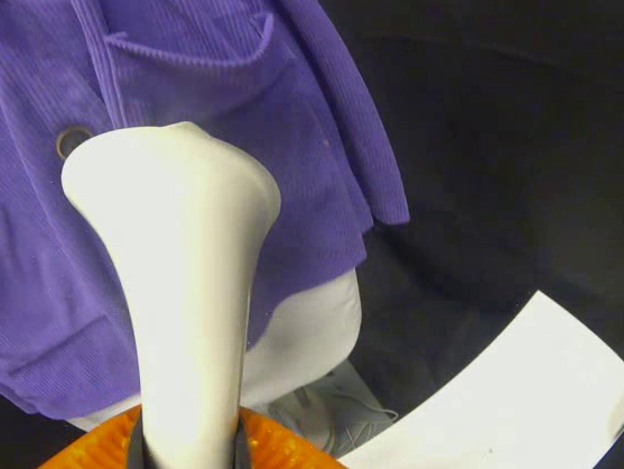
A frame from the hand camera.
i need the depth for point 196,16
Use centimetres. roughly 15.2cm
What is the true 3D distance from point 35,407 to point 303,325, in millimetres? roughly 268mm
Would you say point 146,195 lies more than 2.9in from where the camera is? yes
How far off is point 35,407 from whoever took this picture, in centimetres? roughly 23.2cm
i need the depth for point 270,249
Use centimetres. roughly 24.7cm
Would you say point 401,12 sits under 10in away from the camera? no
